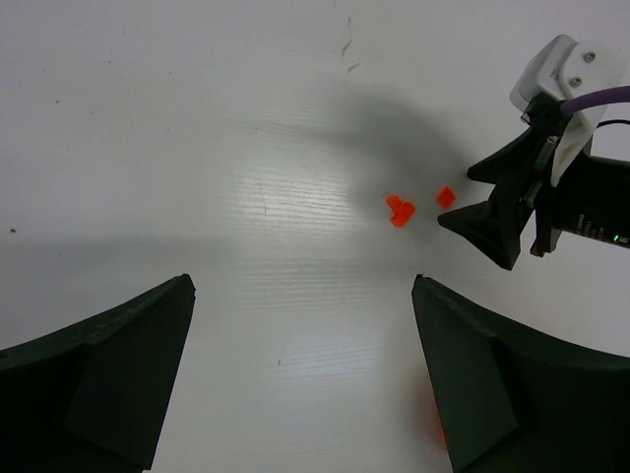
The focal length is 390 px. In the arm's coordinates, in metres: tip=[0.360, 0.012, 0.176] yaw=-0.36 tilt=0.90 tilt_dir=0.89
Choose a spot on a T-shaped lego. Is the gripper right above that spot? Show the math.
T-shaped lego: pixel (399, 210)
Going straight down, the gripper lands at: (232, 255)
Offset right in the picture ≈ 0.151 m
Offset up in the picture ≈ 0.036 m
Picture right, in the arm's axes = (cos(yaw), sin(yaw)) = (cos(-0.36), sin(-0.36)) = (0.936, -0.352)
Picture up, in the arm's axes = (-sin(yaw), cos(yaw)) = (0.352, 0.936)
Move = offset right * picture right + offset up * picture up = 0.151 * (0.936, -0.352) + 0.036 * (0.352, 0.936) = (0.154, -0.019) m
Target = tip + move = (0.360, 0.012) + (0.154, -0.019) = (0.514, -0.007) m
Distance to move = sqrt(0.154^2 + (-0.019)^2) = 0.155 m
Lined up (within 0.02 m)? 0.155 >= 0.02, so no
